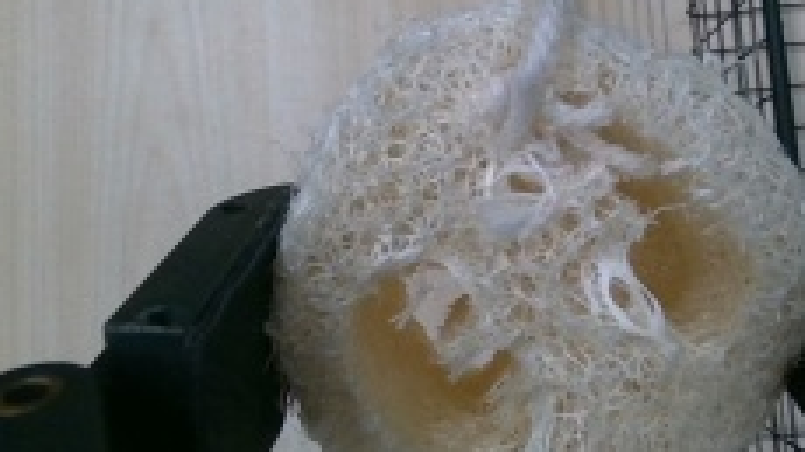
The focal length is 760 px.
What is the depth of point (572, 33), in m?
0.066
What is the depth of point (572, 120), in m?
0.067
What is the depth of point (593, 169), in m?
0.068
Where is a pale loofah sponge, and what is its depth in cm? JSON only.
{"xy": [551, 257], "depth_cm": 6.9}
